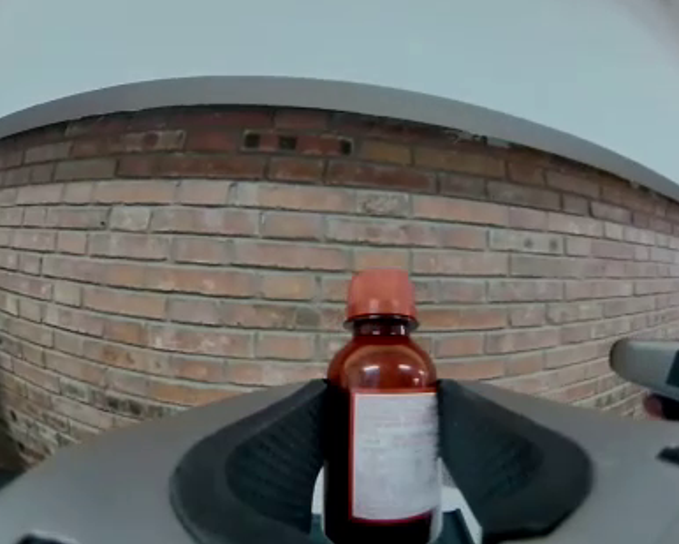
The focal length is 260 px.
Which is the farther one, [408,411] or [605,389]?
[605,389]

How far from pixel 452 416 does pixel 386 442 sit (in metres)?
0.025

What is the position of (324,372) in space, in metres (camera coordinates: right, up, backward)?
(-0.032, -0.201, -0.521)

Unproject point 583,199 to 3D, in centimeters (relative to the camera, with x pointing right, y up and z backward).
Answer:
(67.6, 19.6, -54.2)

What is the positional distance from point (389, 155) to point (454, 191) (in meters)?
0.164

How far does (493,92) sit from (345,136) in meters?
0.311

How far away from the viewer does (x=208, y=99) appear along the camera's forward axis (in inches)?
17.52

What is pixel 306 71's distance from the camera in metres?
0.374

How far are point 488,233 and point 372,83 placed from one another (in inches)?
15.62

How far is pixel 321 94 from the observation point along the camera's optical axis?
42.0 centimetres

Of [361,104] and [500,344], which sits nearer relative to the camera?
[361,104]

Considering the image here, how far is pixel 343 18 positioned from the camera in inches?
14.66

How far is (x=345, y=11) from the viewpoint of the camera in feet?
1.220

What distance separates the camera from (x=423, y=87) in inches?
14.91

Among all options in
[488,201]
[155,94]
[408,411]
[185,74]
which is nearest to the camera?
[408,411]

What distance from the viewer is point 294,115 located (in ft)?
1.691

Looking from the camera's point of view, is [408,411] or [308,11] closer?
[408,411]

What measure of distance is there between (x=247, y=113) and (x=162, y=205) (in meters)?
0.263

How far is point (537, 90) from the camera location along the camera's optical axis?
1.263 ft

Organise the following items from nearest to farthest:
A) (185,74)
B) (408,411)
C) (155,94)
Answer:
1. (408,411)
2. (185,74)
3. (155,94)

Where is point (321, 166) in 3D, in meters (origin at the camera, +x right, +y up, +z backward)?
(-0.041, 0.214, -0.519)

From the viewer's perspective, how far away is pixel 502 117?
0.398 metres

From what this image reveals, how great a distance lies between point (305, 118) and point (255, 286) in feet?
1.185
